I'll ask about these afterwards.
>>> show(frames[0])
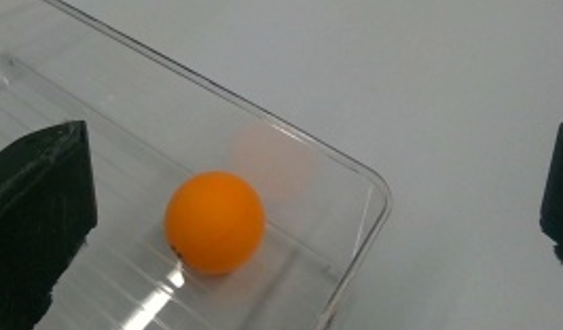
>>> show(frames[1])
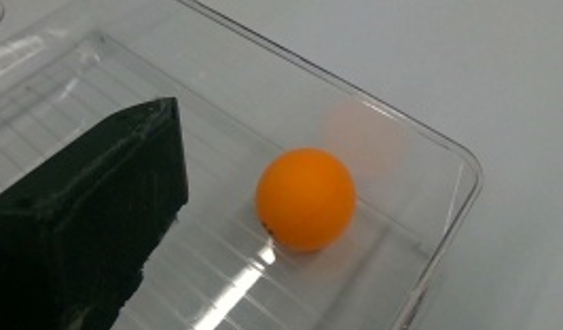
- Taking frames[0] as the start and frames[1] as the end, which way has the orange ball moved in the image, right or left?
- Right
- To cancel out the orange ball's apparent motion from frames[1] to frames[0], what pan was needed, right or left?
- Left
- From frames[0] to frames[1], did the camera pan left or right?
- Left
